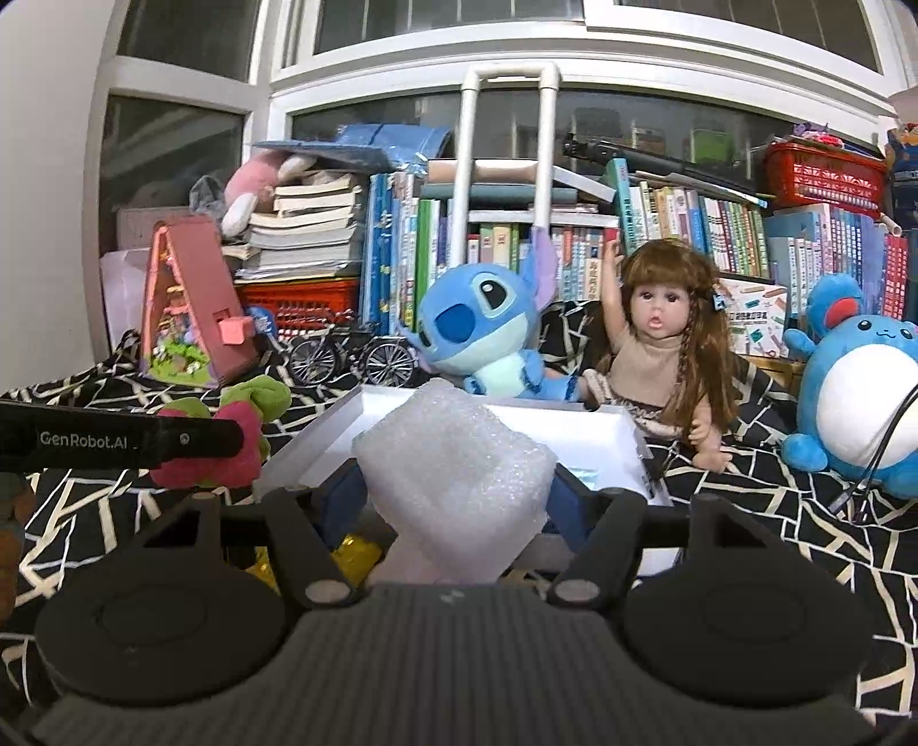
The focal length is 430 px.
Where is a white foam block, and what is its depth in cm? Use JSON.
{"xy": [460, 482], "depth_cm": 13.8}
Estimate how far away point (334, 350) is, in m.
0.585
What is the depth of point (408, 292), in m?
0.604
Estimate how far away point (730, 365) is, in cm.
38.1
